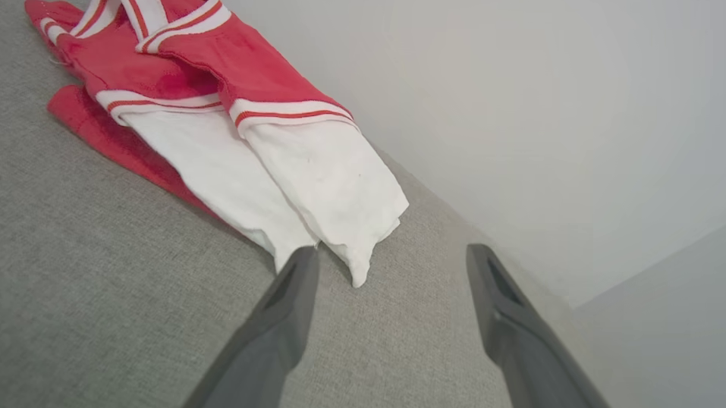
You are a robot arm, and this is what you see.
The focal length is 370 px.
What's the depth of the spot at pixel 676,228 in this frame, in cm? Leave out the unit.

68.0

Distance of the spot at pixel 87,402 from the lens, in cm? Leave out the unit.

15.2

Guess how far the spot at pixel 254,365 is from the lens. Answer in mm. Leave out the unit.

68

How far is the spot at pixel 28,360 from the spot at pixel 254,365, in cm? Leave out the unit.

13.8

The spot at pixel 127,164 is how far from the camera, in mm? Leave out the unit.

217

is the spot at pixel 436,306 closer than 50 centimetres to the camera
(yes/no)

Yes

